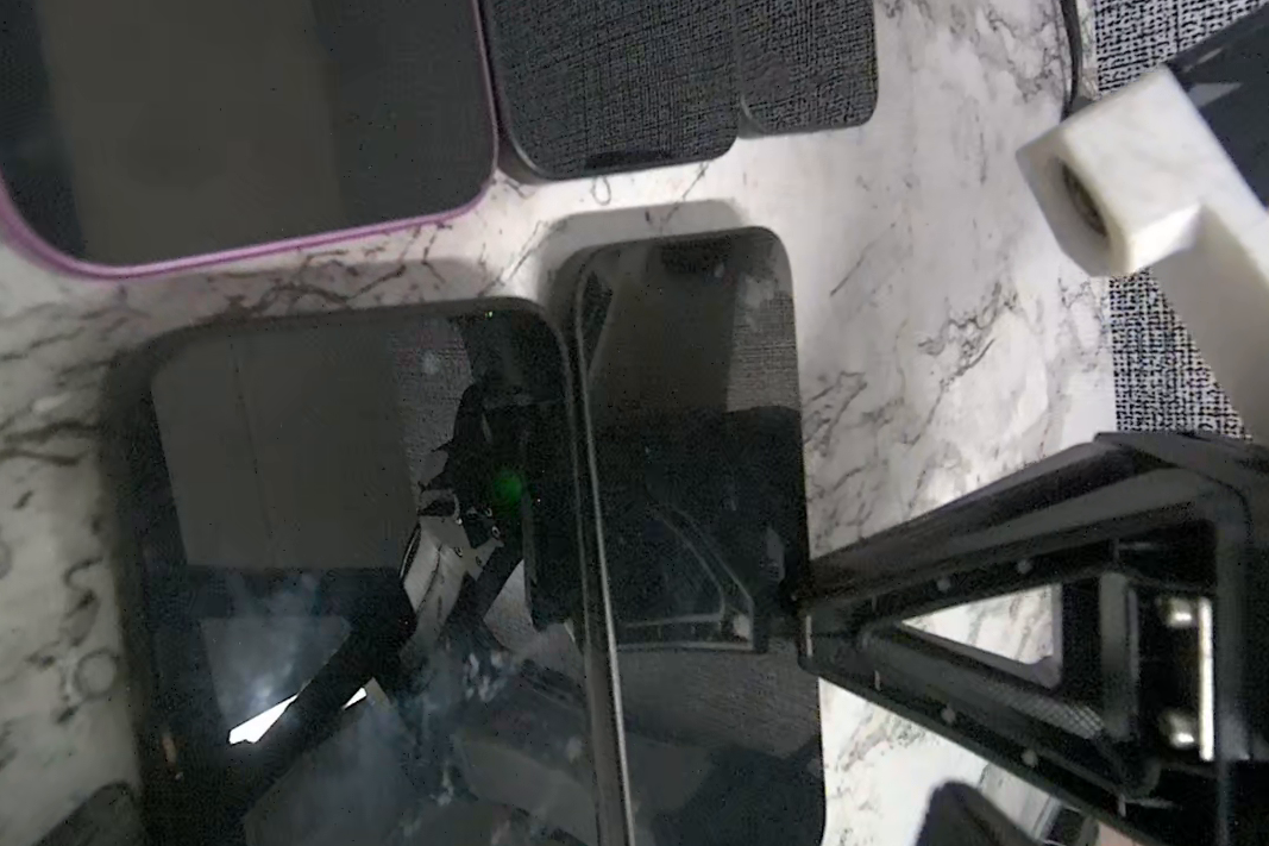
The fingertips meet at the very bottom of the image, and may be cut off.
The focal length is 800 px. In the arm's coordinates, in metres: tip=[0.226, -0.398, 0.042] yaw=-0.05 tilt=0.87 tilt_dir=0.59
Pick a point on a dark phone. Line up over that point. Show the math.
Dark phone: pixel (702, 682)
Spot straight below the gripper: (392, 763)
Offset right in the image ~ 0.074 m
Offset up in the image ~ -0.006 m, ignoring height (the point only appears above the landing spot because of the viewpoint)
Image right, in the arm's axes = (cos(yaw), sin(yaw)) = (cos(-0.05), sin(-0.05)) = (0.999, -0.050)
Image up, in the arm's axes = (-sin(yaw), cos(yaw)) = (0.050, 0.999)
Move = offset right * image right + offset up * image up = 0.074 * (0.999, -0.050) + (-0.006) * (0.050, 0.999) = (0.074, -0.010) m
Goal = tip + move = (0.226, -0.398) + (0.074, -0.010) = (0.300, -0.408) m
Distance to move = sqrt(0.074**2 + (-0.010)**2) = 0.075 m
Already lined up (within 0.02 m)? 0.075 >= 0.02, so no
